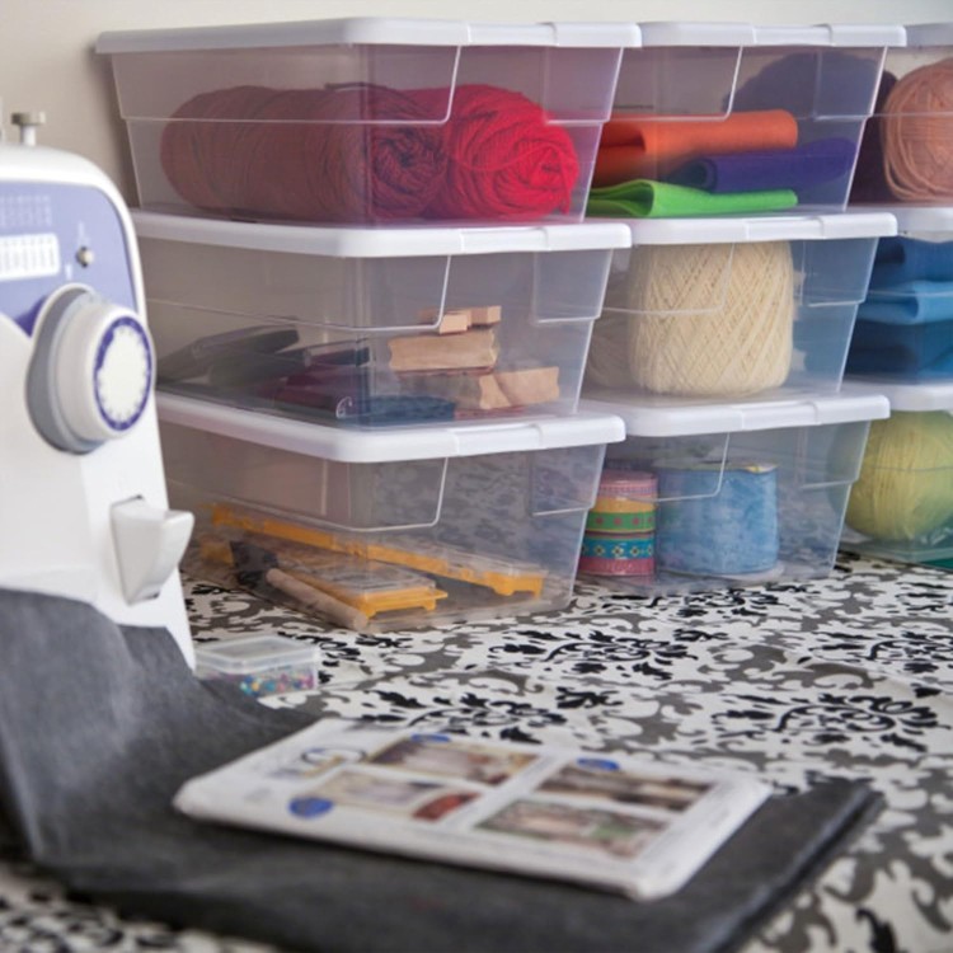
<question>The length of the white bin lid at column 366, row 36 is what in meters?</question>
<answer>0.34 m.</answer>
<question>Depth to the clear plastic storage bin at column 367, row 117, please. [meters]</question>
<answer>It's roughly 1.63 m from the lens.</answer>
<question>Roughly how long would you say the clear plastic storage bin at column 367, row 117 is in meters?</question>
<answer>0.31 m end to end.</answer>
